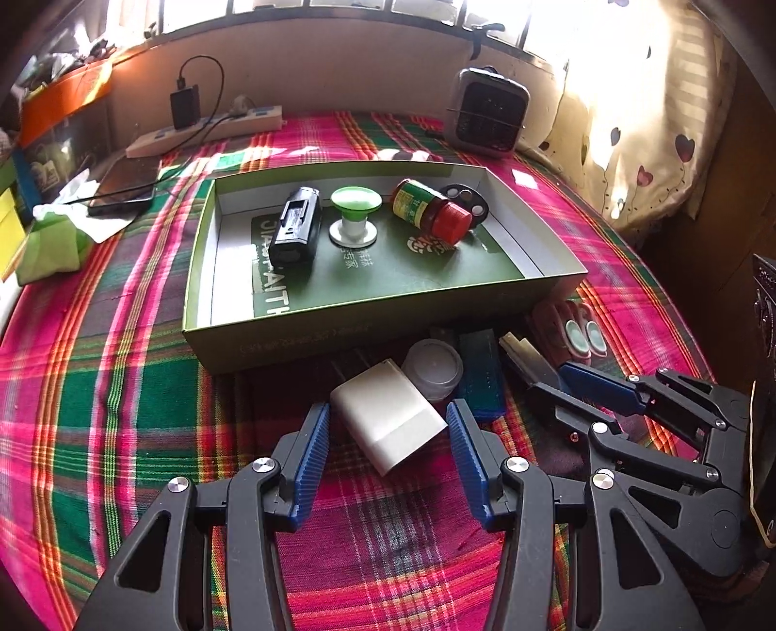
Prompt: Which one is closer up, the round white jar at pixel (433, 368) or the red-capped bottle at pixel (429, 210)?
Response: round white jar

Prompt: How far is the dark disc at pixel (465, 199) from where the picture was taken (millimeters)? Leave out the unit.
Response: 219

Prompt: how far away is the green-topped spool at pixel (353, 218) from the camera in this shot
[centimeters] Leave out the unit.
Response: 18.5

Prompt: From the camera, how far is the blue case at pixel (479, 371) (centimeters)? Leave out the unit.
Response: 14.1

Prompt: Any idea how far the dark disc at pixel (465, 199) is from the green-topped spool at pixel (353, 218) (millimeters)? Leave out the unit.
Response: 97

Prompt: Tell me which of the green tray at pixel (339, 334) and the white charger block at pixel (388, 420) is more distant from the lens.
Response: green tray

